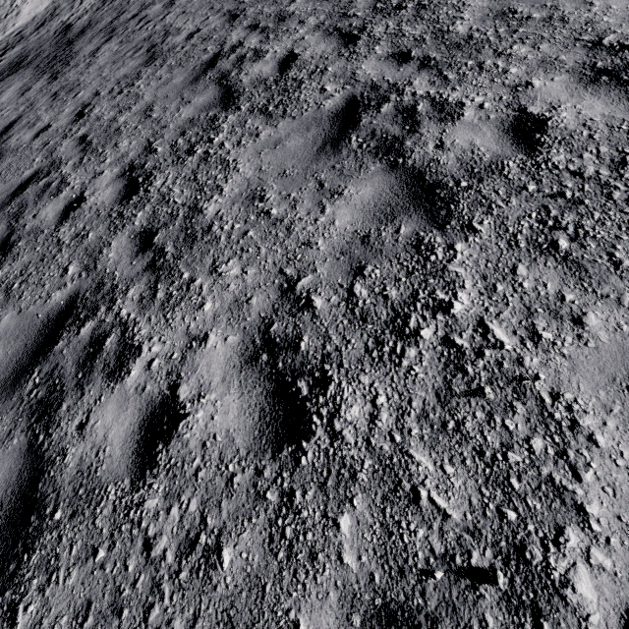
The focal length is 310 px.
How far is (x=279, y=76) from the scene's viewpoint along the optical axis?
500 centimetres

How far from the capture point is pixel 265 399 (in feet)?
7.43

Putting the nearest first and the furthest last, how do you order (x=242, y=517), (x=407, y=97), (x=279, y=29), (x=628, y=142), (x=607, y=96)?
(x=242, y=517) → (x=628, y=142) → (x=607, y=96) → (x=407, y=97) → (x=279, y=29)

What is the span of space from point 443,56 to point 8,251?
6478 mm

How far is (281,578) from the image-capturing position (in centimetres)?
171

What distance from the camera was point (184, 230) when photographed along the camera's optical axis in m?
3.59

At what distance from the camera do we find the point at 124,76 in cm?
731

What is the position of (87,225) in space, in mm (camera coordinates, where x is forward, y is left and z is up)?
(4258, 3067, 1204)

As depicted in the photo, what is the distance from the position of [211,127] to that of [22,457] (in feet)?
15.1

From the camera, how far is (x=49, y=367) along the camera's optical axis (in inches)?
120

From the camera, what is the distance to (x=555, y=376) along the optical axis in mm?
1851

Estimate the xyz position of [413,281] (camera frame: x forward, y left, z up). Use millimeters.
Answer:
(2432, -764, 255)

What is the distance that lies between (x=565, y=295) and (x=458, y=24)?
4424 millimetres

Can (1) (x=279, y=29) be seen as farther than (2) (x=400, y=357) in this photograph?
Yes

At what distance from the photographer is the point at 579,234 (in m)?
2.26

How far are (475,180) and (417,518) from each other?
2.68 metres

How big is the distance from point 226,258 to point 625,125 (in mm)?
3688

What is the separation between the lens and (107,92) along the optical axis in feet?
23.0

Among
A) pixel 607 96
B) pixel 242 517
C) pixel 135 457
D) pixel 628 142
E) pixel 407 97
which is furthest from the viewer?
pixel 407 97

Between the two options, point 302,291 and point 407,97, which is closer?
point 302,291

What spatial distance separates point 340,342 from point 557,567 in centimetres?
160

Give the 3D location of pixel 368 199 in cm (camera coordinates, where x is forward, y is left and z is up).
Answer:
(303, -52, 111)

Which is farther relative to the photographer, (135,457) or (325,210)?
(325,210)
